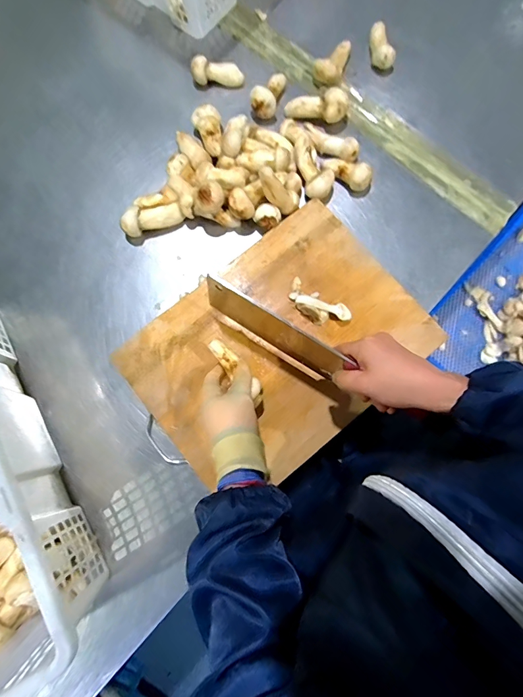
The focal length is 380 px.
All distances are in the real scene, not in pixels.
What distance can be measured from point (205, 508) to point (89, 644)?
301 mm

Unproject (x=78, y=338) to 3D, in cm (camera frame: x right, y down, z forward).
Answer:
(-26.4, -1.4, 55.0)

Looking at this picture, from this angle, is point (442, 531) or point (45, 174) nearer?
point (442, 531)

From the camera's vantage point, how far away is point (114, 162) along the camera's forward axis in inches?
24.32

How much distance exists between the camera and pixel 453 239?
558mm

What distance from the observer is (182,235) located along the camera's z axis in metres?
0.58

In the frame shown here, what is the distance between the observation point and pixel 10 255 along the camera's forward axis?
581mm

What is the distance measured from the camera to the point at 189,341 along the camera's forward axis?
1.722 ft

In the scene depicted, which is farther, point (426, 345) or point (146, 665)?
point (146, 665)

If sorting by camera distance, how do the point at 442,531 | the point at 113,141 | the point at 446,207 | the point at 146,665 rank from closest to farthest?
the point at 442,531
the point at 446,207
the point at 113,141
the point at 146,665

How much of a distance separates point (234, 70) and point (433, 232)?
1.324 feet

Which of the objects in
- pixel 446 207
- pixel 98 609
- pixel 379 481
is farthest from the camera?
pixel 446 207

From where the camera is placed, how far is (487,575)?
174 mm

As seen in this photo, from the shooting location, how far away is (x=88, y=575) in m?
0.46

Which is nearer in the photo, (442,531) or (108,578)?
(442,531)

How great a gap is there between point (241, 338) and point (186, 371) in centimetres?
8.7

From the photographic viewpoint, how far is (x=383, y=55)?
0.60 metres

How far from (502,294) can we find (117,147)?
72.2 centimetres

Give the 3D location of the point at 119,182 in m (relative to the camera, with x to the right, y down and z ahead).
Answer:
(-0.225, -0.262, 0.604)

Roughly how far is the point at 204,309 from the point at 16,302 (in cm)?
28.1

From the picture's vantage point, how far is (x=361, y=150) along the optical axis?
0.59 m

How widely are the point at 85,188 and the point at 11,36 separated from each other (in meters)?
0.33

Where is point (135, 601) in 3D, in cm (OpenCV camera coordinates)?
(-16.3, 32.7, 49.3)
